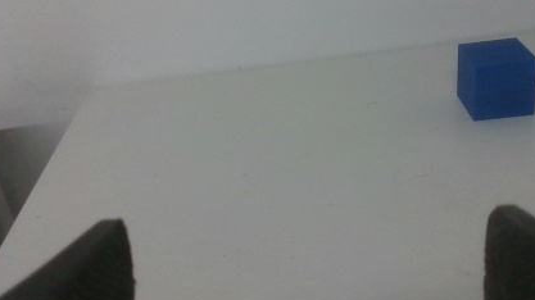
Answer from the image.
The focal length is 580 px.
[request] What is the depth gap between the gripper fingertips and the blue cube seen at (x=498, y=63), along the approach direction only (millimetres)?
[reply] 349 mm forward.
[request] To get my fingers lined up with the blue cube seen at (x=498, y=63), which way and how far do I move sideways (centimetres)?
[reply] Should be 16.1 cm to the right.
